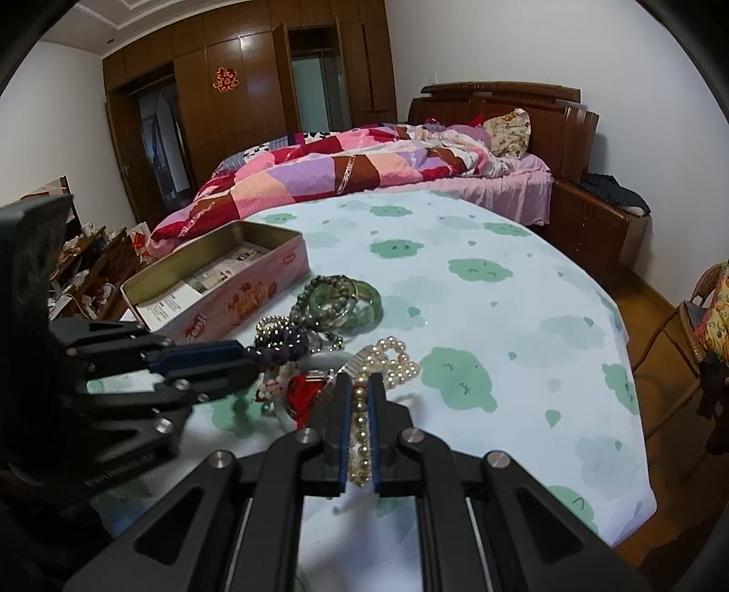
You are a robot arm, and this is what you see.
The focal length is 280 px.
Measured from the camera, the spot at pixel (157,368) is 12 cm away.
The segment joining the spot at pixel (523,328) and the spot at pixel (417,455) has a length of 19 cm.
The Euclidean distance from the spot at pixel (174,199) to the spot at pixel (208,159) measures 134 cm.
